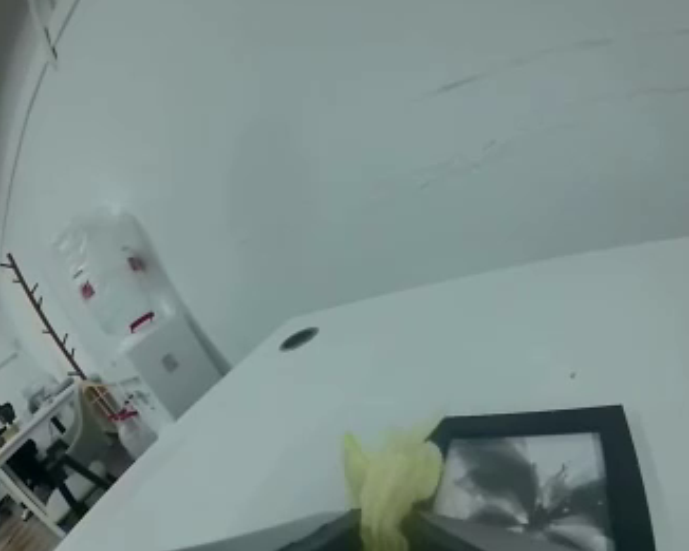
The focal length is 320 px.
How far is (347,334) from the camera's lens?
16.96 inches

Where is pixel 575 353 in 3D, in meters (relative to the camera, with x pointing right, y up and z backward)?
(0.170, -0.051, -0.193)

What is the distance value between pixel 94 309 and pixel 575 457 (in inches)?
56.26

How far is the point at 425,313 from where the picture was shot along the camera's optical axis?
38.1cm

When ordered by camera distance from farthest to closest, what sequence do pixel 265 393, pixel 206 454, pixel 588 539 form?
pixel 265 393 → pixel 206 454 → pixel 588 539

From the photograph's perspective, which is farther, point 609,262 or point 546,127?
point 546,127

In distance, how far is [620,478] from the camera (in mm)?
85

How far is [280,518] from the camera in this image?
0.555ft

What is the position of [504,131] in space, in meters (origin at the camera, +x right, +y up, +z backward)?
(0.294, 0.290, -0.567)

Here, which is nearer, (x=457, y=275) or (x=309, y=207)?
(x=457, y=275)

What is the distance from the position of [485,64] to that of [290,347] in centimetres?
61.9

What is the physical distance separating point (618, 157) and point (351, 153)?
54.1 centimetres

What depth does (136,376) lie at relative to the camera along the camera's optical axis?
1043mm

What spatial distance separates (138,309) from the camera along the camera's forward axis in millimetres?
1153

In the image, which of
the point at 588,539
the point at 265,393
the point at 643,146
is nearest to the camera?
the point at 588,539

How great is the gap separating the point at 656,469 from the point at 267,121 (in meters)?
0.904

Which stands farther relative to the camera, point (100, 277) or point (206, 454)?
point (100, 277)

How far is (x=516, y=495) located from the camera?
107mm

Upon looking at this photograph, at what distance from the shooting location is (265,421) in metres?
0.301

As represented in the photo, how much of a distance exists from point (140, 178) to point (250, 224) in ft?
1.690

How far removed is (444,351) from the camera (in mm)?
279

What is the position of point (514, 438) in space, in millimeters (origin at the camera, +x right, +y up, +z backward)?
(90, -84, -138)

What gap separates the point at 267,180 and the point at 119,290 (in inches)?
29.46
